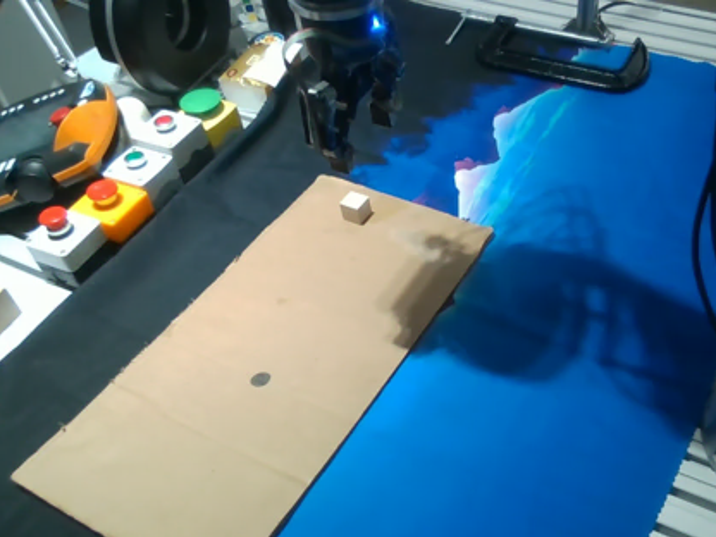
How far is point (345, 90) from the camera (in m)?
0.762
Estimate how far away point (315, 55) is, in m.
0.737
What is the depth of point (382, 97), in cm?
84.4
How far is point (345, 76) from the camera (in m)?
0.755
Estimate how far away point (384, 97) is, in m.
0.843
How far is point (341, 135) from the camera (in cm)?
78.0
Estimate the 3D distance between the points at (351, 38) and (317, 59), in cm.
4.3
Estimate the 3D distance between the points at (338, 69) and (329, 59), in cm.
1.4
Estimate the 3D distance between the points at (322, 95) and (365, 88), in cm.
7.6
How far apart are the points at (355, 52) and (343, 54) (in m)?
0.011
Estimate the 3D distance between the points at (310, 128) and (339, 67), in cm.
6.4
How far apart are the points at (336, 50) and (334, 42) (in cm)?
0.9
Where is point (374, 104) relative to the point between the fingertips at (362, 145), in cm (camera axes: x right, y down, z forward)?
1.2, -4.7, 1.0
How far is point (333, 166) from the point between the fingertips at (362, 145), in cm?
5.5
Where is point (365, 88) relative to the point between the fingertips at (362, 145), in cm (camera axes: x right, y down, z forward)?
1.0, -4.6, -5.2
